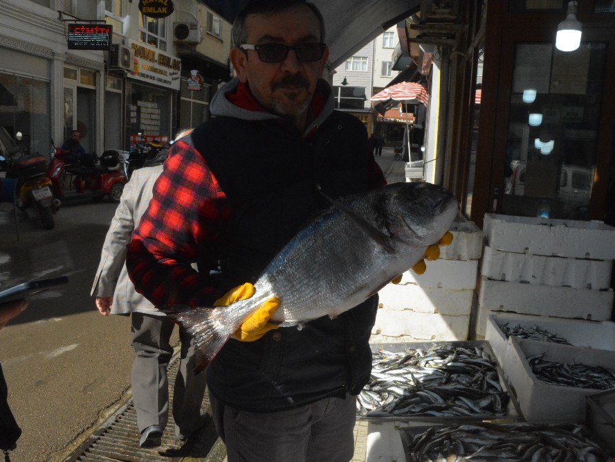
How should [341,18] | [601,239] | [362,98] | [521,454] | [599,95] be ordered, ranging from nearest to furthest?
[521,454]
[601,239]
[599,95]
[341,18]
[362,98]

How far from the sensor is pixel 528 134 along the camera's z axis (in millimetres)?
5469

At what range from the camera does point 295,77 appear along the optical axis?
6.19 ft

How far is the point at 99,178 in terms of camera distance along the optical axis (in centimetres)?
1346

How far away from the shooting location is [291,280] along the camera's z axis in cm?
171

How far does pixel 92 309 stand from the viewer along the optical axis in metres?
5.98

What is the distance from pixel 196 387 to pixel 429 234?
7.80 feet

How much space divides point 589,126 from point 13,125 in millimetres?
13887

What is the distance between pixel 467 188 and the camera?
21.8ft

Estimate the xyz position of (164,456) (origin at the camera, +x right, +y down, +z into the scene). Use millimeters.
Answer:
(-903, 1418, 3440)

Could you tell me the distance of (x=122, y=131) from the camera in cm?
1966

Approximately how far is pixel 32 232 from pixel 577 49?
8877 mm

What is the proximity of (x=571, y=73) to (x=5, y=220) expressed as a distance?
396 inches

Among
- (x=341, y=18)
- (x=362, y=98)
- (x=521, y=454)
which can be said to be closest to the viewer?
(x=521, y=454)

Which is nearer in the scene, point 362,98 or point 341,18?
point 341,18

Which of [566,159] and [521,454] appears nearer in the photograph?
[521,454]

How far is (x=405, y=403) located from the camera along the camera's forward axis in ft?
10.9

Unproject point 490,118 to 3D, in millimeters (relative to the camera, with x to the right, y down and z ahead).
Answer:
(1841, -1136, 5504)

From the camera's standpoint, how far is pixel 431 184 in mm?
1869

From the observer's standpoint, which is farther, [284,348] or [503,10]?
[503,10]

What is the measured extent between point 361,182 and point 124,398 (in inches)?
119

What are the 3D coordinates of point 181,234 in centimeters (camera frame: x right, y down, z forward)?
(-41, 1, 176)

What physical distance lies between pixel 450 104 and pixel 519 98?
4422mm
